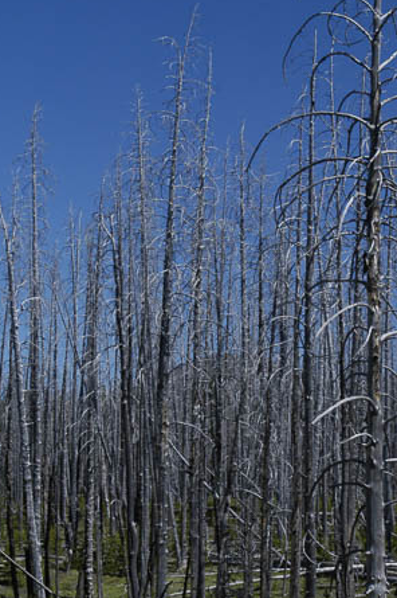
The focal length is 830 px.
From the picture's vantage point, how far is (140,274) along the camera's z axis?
659 inches

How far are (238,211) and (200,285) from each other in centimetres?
532

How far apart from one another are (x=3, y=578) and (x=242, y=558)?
31.3 ft

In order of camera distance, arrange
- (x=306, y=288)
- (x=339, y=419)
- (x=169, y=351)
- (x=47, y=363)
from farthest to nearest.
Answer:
(x=47, y=363) > (x=339, y=419) > (x=169, y=351) > (x=306, y=288)

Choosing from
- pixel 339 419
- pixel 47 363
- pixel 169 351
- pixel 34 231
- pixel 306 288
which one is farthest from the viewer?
pixel 47 363

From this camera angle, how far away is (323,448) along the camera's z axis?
1179 inches

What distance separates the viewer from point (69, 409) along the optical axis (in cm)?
3493

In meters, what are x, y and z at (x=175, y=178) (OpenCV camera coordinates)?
(-0.37, -1.94, 13.59)

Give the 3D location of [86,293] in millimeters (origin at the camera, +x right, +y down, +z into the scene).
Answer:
(-3073, -131, 23229)

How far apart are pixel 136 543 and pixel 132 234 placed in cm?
555

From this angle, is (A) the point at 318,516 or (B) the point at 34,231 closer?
(B) the point at 34,231

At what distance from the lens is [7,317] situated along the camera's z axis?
19689mm

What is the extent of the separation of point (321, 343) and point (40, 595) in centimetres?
806

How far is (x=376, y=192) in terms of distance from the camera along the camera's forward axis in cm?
766

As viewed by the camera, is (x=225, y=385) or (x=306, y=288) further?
(x=225, y=385)

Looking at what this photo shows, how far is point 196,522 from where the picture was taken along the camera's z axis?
15.3 metres

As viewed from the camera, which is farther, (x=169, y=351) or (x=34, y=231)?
(x=34, y=231)

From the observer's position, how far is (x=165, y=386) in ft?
42.7

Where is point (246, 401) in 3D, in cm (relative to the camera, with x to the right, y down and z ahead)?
(117, 251, 2022)

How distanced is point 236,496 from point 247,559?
4.71 metres

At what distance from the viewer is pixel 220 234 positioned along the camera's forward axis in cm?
1985

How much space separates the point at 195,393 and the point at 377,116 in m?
8.33

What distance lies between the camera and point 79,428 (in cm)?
3020
